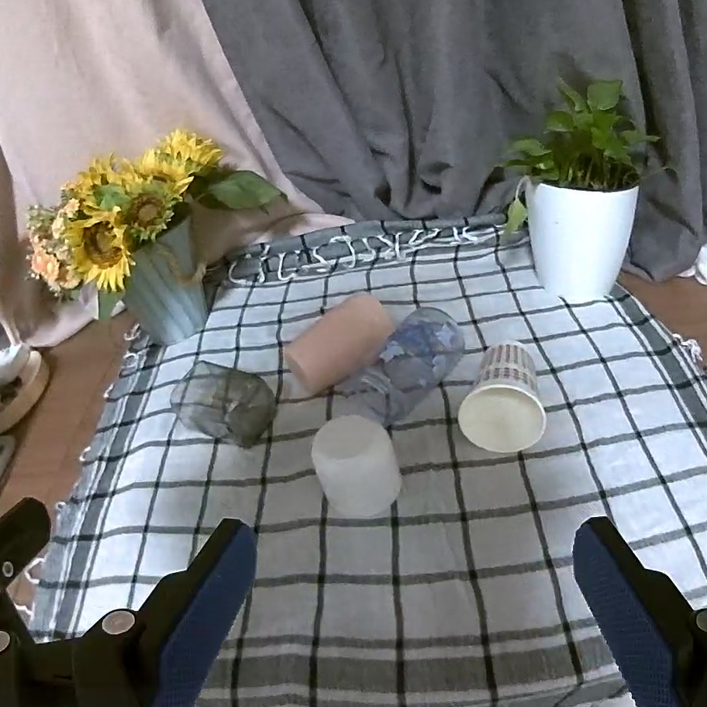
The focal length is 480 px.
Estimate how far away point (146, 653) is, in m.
0.065
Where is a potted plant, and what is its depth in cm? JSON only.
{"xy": [585, 172], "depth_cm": 49.5}
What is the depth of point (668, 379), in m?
0.457
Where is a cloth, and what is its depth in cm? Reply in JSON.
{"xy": [443, 613], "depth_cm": 31.8}
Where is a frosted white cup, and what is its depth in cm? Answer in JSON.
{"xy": [353, 452], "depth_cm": 35.7}
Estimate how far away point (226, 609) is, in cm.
9.2
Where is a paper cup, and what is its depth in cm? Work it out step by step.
Pixel: (499, 413)
Edge pixels: (458, 410), (537, 391)
Apparent span = √((537 - 458)² + (410 - 391)²) = 81 px
True span ≈ 6.8 cm
Distance = focal length × true span / apparent span = 480 × 6.8 / 81 = 40.3 cm
